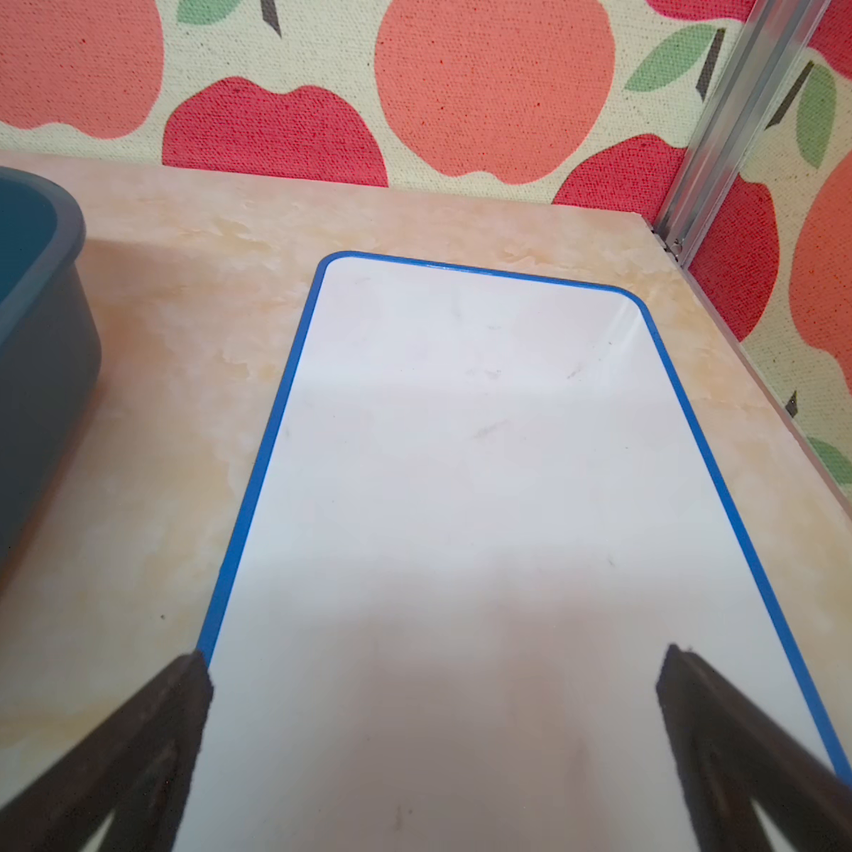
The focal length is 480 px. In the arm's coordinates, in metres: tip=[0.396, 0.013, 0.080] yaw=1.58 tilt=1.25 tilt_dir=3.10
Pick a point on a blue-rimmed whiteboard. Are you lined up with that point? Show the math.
Blue-rimmed whiteboard: pixel (492, 534)
Where the gripper would land if it went straight down: (398, 768)
Gap right in the picture: about 0.036 m
Gap up in the picture: about 0.077 m
Picture right, in the arm's axes = (cos(yaw), sin(yaw)) = (cos(1.58), sin(1.58)) = (-0.009, 1.000)
Picture up, in the arm's axes = (-sin(yaw), cos(yaw)) = (-1.000, -0.009)
Move = gap right * picture right + gap up * picture up = 0.036 * (-0.009, 1.000) + 0.077 * (-1.000, -0.009) = (-0.077, 0.035) m
Goal = tip + move = (0.396, 0.013) + (-0.077, 0.035) = (0.319, 0.048) m
Distance to move = sqrt((-0.077)^2 + 0.035^2) = 0.085 m
Lined up (within 0.02 m)? 0.085 >= 0.02, so no
